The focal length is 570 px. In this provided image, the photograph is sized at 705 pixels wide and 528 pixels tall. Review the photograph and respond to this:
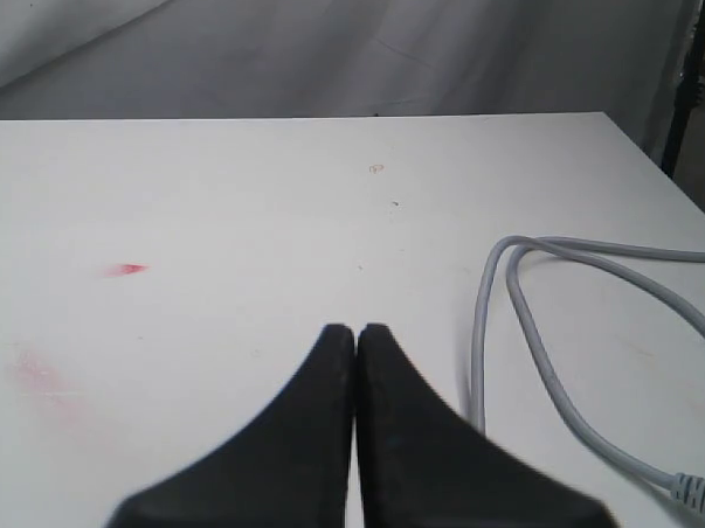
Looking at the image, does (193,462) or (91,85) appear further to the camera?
(91,85)

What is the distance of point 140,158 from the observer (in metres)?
0.575

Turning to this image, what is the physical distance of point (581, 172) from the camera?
0.558 m

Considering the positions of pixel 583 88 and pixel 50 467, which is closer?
pixel 50 467

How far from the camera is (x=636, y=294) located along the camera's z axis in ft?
1.363

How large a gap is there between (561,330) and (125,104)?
30.50 inches

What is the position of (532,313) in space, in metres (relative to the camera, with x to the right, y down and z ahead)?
(0.123, 0.034, 0.399)

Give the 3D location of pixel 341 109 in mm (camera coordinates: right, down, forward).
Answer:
(-17, -256, 939)

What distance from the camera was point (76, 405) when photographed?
334mm

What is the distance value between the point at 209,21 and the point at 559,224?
2.015 feet

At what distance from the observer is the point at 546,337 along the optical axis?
1.250 feet

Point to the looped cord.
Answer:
[524,328]

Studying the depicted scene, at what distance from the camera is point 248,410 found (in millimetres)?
333

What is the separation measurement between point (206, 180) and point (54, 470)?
0.302 meters

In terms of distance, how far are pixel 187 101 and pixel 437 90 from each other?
1.328 ft

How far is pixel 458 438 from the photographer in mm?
75

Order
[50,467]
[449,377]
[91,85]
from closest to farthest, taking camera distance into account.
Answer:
[50,467] → [449,377] → [91,85]

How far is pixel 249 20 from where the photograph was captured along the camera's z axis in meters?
0.841
